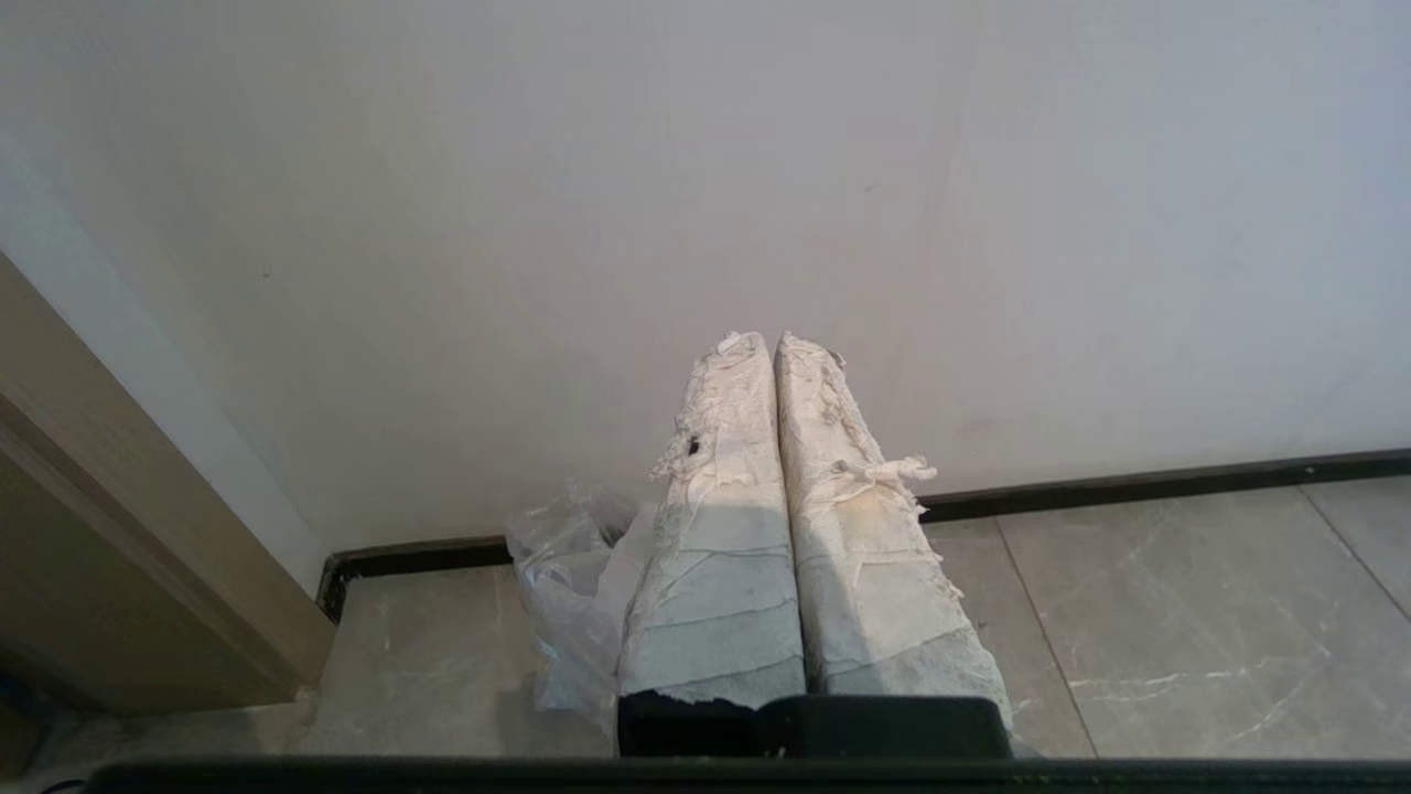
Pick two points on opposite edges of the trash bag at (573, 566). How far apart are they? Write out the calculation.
Actual size ≈ 24.6 cm
Edge pixels: (542, 710), (591, 486)
Size in the image = sqrt((591 - 542)^2 + (710 - 486)^2) = 229 px
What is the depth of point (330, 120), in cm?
49.3
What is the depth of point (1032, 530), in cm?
89.6
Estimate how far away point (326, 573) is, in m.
0.845
